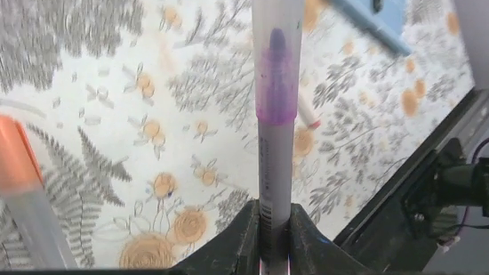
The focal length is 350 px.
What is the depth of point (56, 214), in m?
0.223
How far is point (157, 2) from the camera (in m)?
0.271
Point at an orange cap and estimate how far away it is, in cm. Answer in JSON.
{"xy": [20, 173], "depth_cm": 19.6}
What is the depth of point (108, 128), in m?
0.245
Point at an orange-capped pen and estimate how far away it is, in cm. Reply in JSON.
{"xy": [22, 191], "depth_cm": 19.7}
